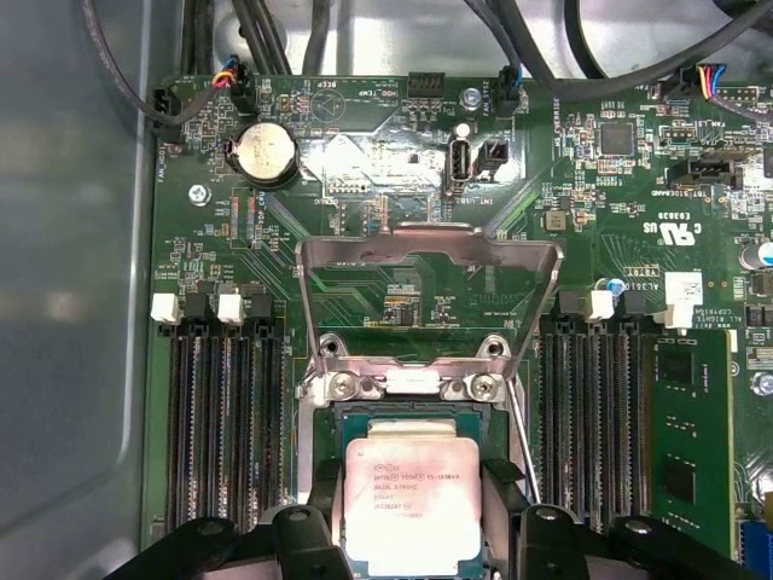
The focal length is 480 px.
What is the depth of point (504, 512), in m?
0.120
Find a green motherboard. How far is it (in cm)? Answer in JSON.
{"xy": [647, 186], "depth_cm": 16.8}
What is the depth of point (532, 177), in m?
0.168
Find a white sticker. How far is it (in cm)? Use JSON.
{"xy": [683, 284], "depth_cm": 16.5}
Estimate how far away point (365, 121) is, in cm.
16.9
